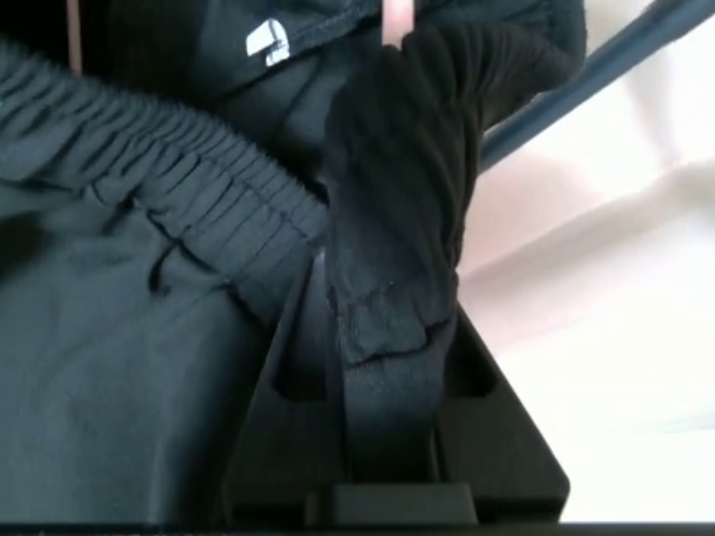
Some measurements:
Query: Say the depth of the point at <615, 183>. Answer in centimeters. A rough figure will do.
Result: It's about 55 centimeters away.
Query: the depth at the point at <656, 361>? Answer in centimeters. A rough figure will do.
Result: Looks like 58 centimeters.
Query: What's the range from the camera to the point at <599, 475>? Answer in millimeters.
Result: Depth: 689 millimeters.
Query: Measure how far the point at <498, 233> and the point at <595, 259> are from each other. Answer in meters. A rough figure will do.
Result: About 0.13 meters, straight-line.
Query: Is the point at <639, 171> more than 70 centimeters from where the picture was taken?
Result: no
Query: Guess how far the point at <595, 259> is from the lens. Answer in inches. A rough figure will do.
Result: About 23 inches.
